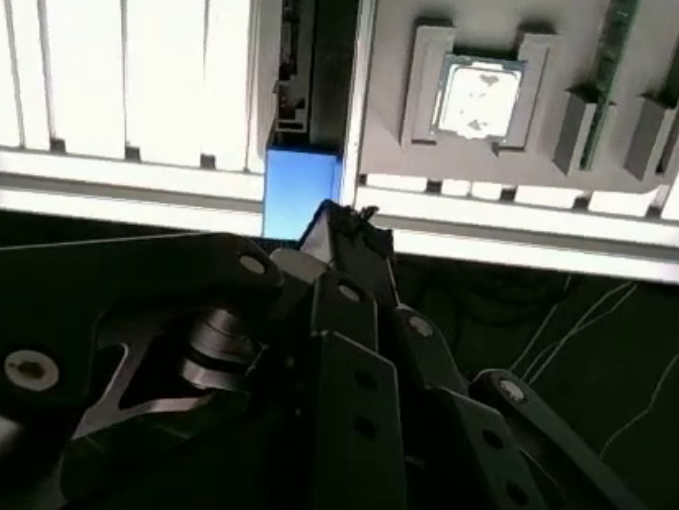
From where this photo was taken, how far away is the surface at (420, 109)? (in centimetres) 31.1
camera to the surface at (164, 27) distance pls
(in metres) 0.306
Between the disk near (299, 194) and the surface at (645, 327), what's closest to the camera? disk near (299, 194)
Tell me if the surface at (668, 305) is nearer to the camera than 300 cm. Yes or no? yes
